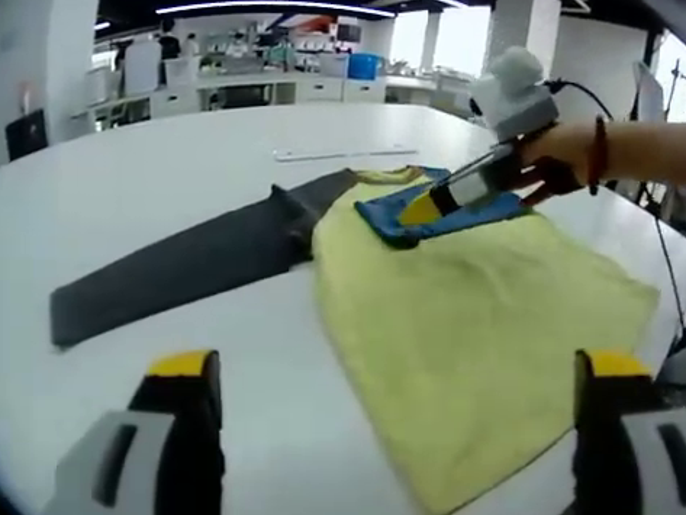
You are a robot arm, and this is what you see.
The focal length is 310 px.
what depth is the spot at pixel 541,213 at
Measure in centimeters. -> 39.5 centimeters or so.
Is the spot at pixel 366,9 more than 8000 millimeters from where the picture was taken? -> No
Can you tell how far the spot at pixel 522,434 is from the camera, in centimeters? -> Estimated at 14.7 centimeters.
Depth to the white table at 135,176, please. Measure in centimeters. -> Approximately 45.4 centimeters.
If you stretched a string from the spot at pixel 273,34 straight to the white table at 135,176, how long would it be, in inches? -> It comes to 254.3 inches.
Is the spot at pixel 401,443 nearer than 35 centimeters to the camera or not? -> Yes
